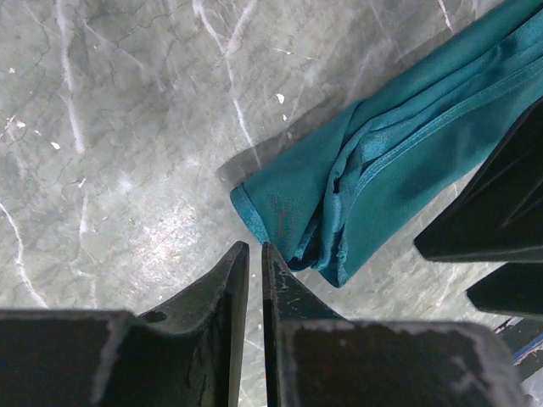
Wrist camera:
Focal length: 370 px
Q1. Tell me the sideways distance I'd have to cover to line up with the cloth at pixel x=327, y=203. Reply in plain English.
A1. 0.04 m to the right to line up with the cloth.

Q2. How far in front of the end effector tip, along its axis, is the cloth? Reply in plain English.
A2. I'd say 0.04 m.

